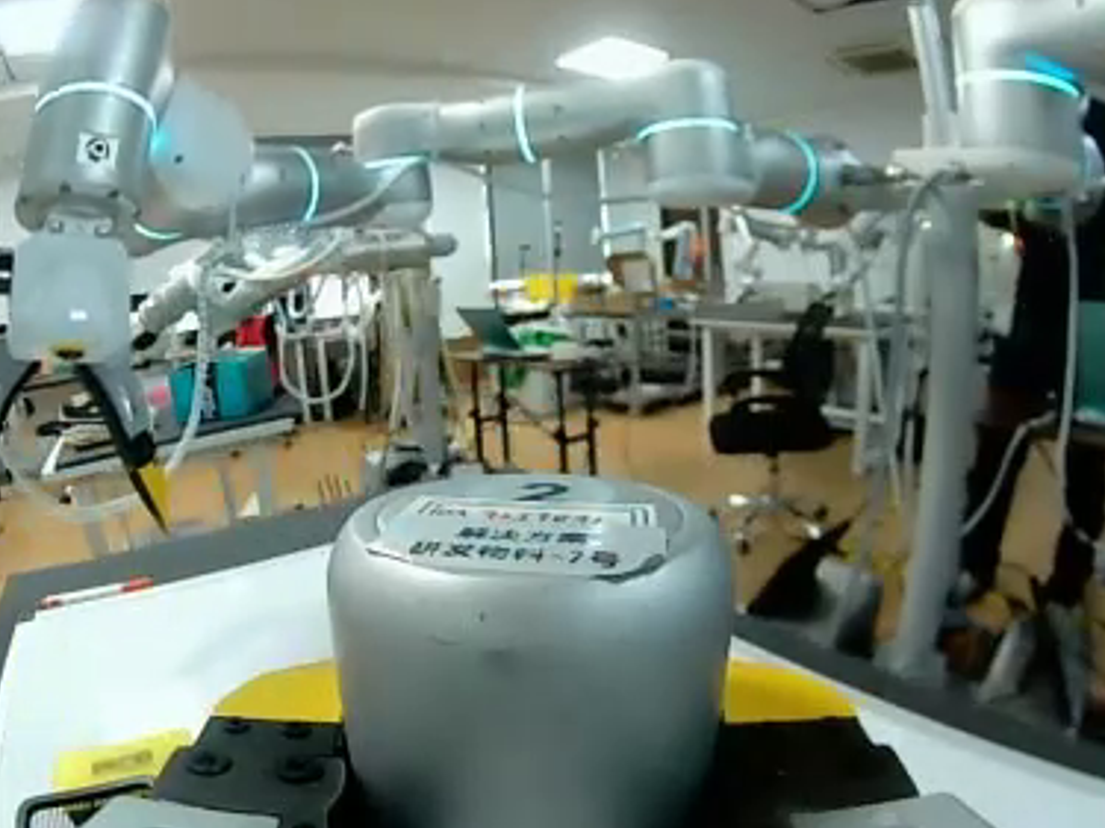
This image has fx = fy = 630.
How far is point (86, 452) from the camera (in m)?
1.248
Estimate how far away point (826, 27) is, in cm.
319.9
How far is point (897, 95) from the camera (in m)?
3.841
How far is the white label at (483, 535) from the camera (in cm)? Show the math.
Physical span ≈ 3.3 cm
Opposite edges: (382, 532), (664, 542)
Span in the image = √((664 - 382)² + (542 - 532)²) = 282 px
Depth = focal length × physical span / span in the image = 630 × 3.3 / 282 = 7.4 cm
